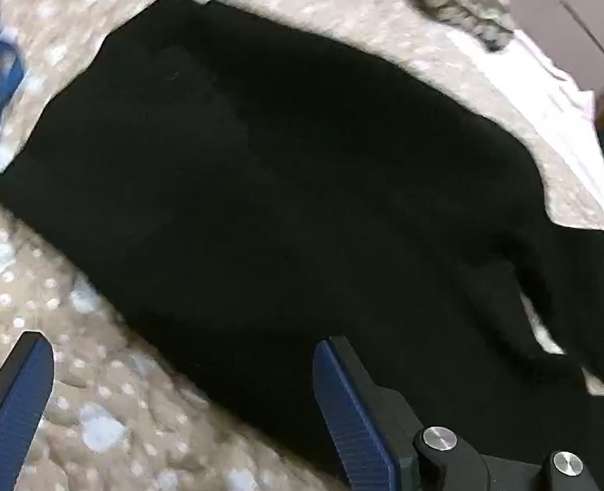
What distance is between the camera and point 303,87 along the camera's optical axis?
8.75 inches

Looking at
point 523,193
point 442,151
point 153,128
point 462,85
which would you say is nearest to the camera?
point 153,128

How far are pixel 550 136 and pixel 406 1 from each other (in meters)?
0.339

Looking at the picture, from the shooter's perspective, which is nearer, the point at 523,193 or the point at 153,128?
the point at 153,128

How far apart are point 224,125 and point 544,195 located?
281 mm

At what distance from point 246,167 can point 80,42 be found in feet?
0.367

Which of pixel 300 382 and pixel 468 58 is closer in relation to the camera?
pixel 300 382

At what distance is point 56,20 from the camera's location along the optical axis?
0.197 metres

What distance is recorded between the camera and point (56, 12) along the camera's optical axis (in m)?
0.199

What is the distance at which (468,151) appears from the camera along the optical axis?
0.879 ft

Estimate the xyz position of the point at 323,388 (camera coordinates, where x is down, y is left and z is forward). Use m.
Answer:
(0.035, -0.006, 0.114)

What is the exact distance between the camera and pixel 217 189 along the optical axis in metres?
0.168

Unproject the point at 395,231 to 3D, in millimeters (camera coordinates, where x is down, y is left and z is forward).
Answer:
(-6, -47, 235)

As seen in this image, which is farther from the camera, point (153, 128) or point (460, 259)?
point (460, 259)

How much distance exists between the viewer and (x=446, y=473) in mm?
73

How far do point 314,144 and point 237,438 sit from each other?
0.460ft

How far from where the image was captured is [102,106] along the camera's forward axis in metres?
0.164

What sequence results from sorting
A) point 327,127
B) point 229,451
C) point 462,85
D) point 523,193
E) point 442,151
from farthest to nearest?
point 462,85 → point 523,193 → point 442,151 → point 327,127 → point 229,451

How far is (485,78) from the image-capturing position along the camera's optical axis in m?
0.623

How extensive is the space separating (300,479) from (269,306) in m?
0.064

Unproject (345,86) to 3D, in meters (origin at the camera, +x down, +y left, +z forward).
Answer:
(-0.078, -0.024, 0.228)

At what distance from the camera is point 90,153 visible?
0.154m

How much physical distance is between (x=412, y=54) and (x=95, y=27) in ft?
1.151
